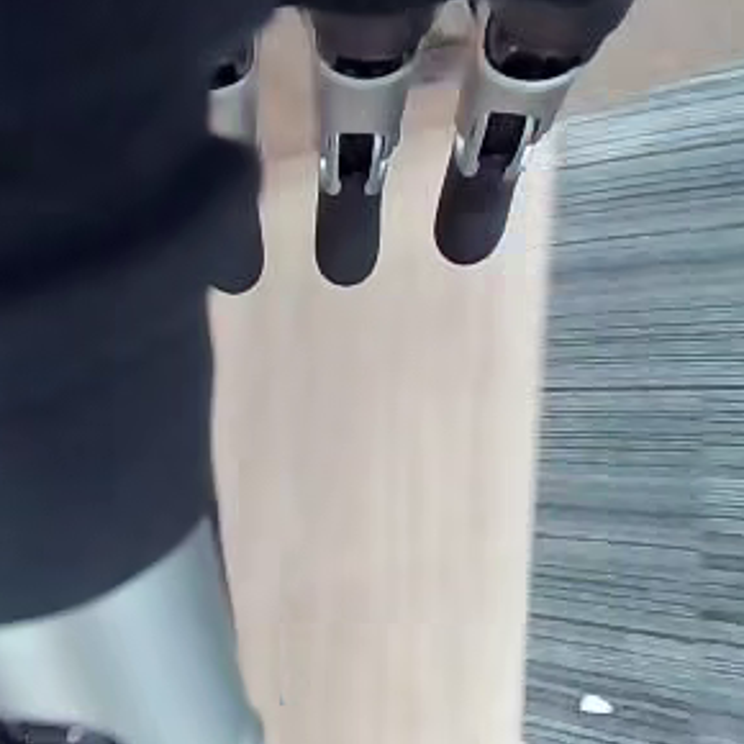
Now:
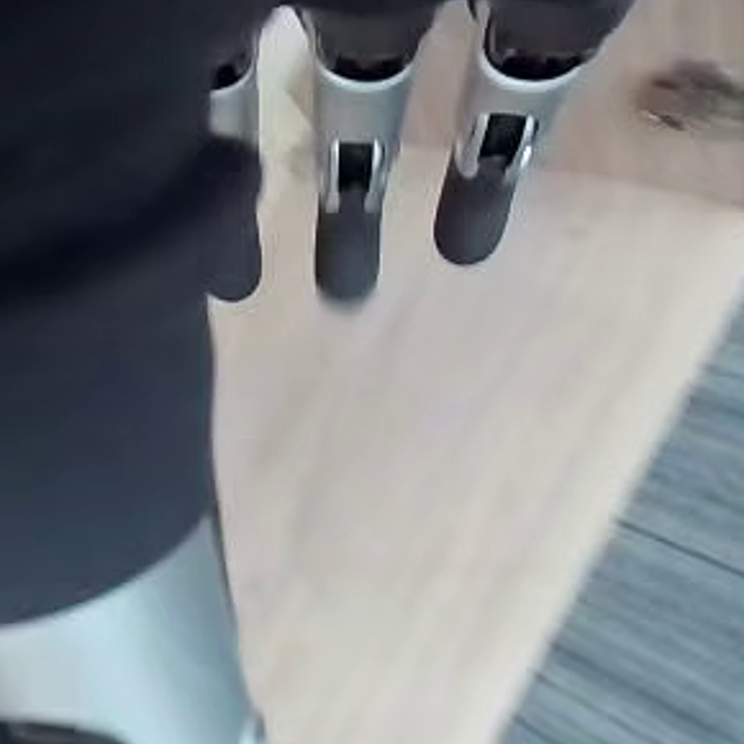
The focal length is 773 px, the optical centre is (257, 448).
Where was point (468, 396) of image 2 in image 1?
[386, 349]
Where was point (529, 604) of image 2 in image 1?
[503, 484]
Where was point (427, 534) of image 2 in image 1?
[404, 469]
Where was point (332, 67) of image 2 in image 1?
on the gripper
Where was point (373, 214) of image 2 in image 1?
on the gripper
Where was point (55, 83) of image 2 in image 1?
on the gripper
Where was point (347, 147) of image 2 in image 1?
on the gripper
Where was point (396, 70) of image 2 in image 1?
on the gripper
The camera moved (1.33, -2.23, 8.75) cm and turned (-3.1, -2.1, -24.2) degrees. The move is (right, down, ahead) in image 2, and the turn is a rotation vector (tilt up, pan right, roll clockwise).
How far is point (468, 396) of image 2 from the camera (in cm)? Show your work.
In image 1: (386, 349)
Lens distortion: small
With the camera's turn undone = (386, 349) rotated by (3.1, 2.1, 24.2) degrees = (454, 375)
Parallax in y = 375 - 396 = -21 px
Pixels from centre = 375 - 448 = -73 px
Depth = (focal length * move down - pixels from centre * move ahead) / parallax = (773 * (-2.23) - (-73) * 8.75) / (-21) = (-1723.79 - (-638.75)) / (-21) = -1085.04 / (-21) = 51.7 cm
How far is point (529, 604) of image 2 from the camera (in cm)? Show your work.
In image 1: (503, 484)
Lens distortion: small
With the camera's turn undone = (503, 484) rotated by (3.1, 2.1, 24.2) degrees = (504, 548)
Parallax in y = 548 - 604 = -56 px
Pixels from centre = 548 - 448 = 100 px
Depth = (focal length * move down - pixels from centre * move ahead) / parallax = (773 * (-2.23) - 100 * 8.75) / (-56) = (-1723.79 - 875) / (-56) = -2598.79 / (-56) = 46.4 cm
